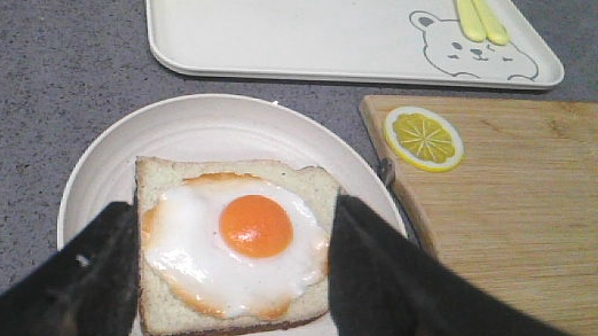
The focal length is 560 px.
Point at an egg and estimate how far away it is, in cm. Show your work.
Pixel: (237, 245)
Edge pixels: (182, 183), (289, 304)
Apparent size = √((289 − 182)² + (304 − 183)²) = 162 px
Physical size ≈ 8.9 cm
Distance from the camera = focal length × physical size / apparent size = 560 × 8.9 / 162 = 30.8 cm
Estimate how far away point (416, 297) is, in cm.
8.0
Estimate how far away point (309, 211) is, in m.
0.336
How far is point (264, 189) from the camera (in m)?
0.338
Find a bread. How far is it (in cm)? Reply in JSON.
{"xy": [168, 320], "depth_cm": 28.1}
